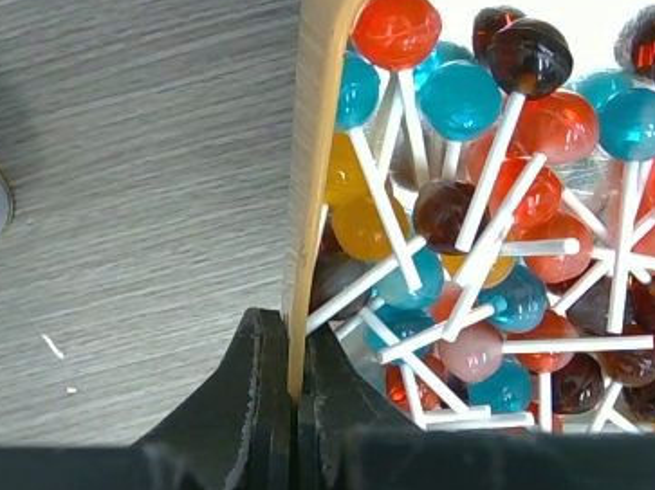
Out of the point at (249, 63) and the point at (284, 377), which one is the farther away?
The point at (249, 63).

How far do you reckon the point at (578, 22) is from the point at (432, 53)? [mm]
31 mm.

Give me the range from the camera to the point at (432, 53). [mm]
136 mm.

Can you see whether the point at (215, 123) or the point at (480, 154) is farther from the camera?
The point at (215, 123).

